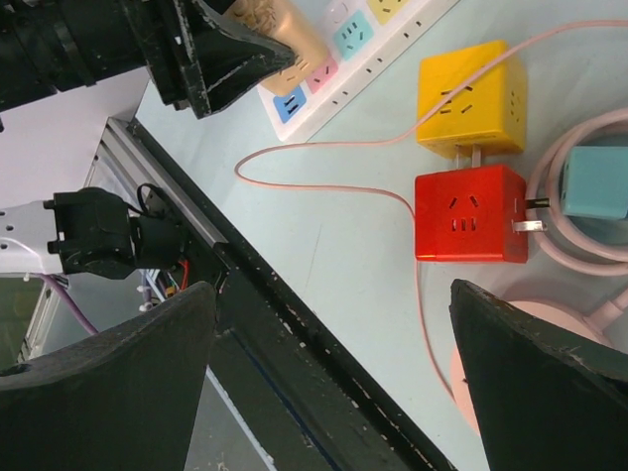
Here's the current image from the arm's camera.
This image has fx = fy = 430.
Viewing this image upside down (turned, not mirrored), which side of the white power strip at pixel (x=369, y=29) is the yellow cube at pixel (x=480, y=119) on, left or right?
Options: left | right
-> left
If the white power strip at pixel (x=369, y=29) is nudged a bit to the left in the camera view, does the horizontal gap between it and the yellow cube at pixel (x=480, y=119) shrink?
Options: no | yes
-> no
